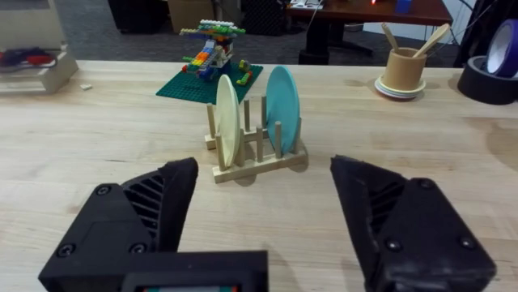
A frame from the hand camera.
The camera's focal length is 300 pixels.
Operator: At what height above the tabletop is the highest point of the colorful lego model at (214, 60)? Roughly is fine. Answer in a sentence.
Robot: Its top is 4 inches up.
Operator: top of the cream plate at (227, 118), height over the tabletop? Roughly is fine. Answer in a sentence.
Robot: It reaches 4 inches.
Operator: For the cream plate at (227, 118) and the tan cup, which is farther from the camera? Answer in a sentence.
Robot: I'd go with the tan cup.
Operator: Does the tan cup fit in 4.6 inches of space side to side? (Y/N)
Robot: Y.
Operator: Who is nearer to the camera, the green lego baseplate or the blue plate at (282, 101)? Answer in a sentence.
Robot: The blue plate is closer.
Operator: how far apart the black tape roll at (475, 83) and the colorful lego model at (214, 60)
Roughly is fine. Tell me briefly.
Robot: 18 inches or so.
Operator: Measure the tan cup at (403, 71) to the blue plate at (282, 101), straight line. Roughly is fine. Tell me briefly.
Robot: roughly 10 inches
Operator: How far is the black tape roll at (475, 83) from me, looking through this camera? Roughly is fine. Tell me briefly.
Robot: Estimated at 20 inches.
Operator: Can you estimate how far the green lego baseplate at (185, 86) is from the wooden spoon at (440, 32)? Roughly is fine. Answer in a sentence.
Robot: The distance is about 18 inches.
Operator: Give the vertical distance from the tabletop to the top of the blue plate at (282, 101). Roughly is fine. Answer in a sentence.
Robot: It reaches 4 inches.
